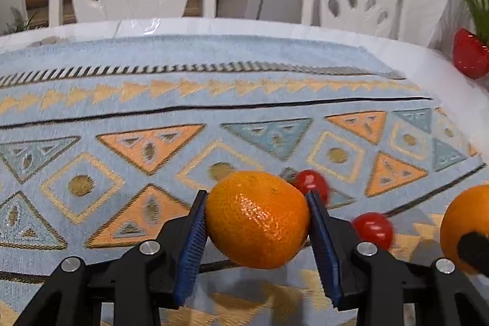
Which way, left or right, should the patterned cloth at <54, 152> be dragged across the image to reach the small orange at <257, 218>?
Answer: Right.
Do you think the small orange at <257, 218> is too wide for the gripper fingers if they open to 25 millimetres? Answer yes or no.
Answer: Yes.
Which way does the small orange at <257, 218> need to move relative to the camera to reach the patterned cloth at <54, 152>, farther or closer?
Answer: Farther.
